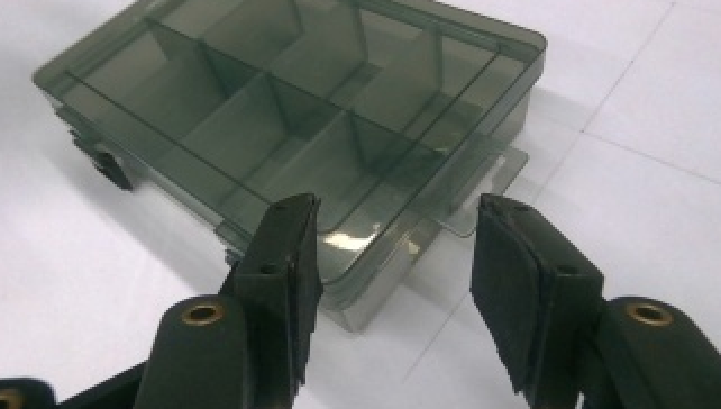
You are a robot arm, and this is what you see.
For the spot at (719,43) versus the spot at (448,351), closer to the camera is the spot at (448,351).
Seen from the camera, the spot at (587,297) lies at a depth of 67 millimeters.
Between the spot at (632,367) and the spot at (144,111), the one that comes first in depth is the spot at (632,367).
The distance from the camera to the spot at (3,153) is 281 millimeters.
The spot at (329,93) sits 254 millimeters from the camera.
The spot at (632,367) and the spot at (448,351) are 123 millimeters apart.
